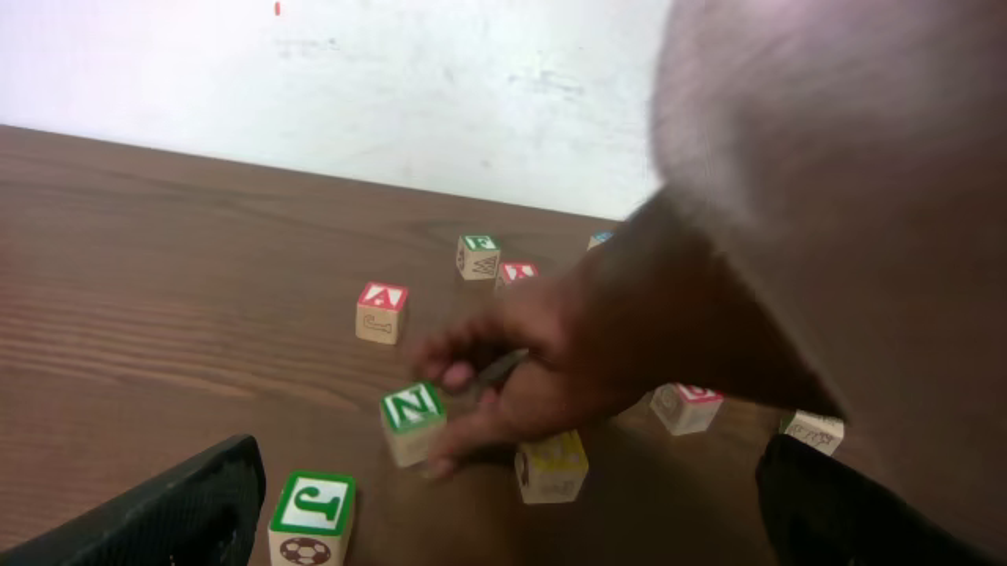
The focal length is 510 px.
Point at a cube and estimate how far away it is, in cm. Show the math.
Location: (383, 297)
Opposite edges: (374, 341), (386, 284)
Apparent span = sqrt((386 - 374)^2 + (341 - 284)^2) = 58 px
Physical span ≈ 4.1 cm
Distance from the camera = focal length * physical span / apparent span = 510 * 4.1 / 58 = 36.1 cm
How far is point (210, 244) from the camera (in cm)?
42.9
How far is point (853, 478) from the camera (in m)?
0.076
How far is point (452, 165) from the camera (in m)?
0.602
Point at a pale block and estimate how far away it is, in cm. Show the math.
Location: (551, 461)
Opposite edges: (519, 478), (588, 462)
Apparent span = sqrt((588 - 519)^2 + (478 - 462)^2) = 71 px
Physical span ≈ 3.8 cm
Distance from the camera = focal length * physical span / apparent span = 510 * 3.8 / 71 = 27.3 cm
